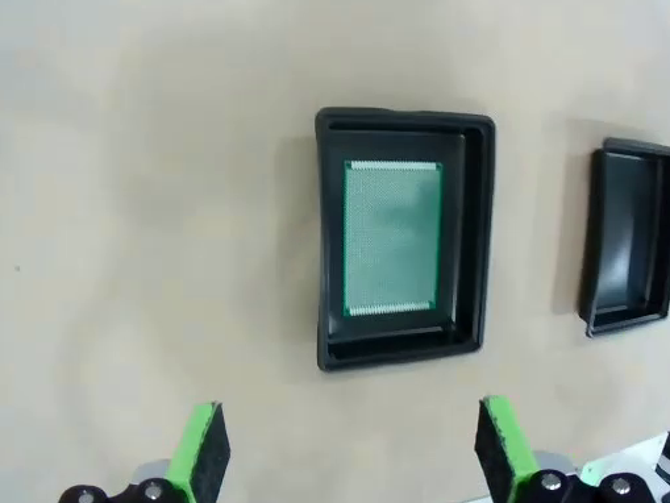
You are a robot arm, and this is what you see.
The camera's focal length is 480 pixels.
(1) dist the spot at pixel (665, 278) to the green board located at (392, 236) in inches? Round it. Just the number.
Solution: 13
(2) Work out how far the green board located at (392, 236) is from the camera's viewpoint. (in inches) Round it. Just the number.
Solution: 15
(3) How far away from the viewer does the spot at pixel (665, 278) sit in inches? Round it. Just the number.
Solution: 17
